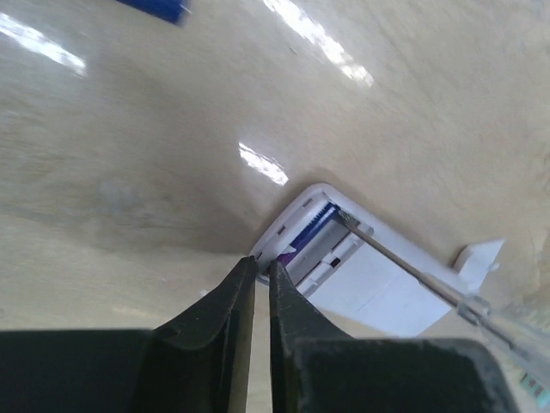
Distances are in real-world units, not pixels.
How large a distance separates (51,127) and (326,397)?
0.113 meters

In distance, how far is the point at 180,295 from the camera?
16.0 centimetres

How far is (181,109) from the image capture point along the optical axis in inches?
4.38

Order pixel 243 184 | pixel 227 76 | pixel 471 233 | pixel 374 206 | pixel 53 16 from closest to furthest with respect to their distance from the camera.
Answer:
pixel 53 16 < pixel 227 76 < pixel 243 184 < pixel 374 206 < pixel 471 233

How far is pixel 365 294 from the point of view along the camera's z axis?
0.184 meters

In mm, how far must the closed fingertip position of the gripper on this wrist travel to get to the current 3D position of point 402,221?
79

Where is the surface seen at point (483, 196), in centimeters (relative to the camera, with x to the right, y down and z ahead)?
(11.1, -0.7, 18.2)

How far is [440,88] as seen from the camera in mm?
135

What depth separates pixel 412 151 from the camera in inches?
5.88

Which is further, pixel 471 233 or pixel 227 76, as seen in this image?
pixel 471 233

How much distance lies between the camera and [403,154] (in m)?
0.149

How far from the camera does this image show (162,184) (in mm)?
124

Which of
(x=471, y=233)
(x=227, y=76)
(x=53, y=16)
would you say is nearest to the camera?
(x=53, y=16)

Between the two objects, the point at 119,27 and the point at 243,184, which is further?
the point at 243,184

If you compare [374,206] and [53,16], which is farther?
[374,206]

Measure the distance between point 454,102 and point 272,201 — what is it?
0.287 feet

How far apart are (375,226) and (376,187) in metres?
0.019

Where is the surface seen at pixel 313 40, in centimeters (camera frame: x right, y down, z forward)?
(1.1, -5.6, 11.0)

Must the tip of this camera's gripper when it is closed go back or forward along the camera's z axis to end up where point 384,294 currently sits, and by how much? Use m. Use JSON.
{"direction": "forward", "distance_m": 0.042}

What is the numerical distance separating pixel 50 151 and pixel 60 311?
0.254ft

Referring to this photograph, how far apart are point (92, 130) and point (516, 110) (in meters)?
0.177

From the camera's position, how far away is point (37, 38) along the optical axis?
0.090 meters

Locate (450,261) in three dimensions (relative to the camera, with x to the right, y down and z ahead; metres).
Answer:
(0.107, 0.032, 0.208)

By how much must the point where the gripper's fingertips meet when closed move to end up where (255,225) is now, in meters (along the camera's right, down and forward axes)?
(-0.003, -0.017, 0.000)

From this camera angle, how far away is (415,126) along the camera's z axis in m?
0.142

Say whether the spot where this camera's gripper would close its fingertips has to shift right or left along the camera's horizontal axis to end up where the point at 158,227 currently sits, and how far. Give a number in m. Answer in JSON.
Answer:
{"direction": "left", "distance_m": 0.041}

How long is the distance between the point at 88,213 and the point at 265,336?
9.1 cm
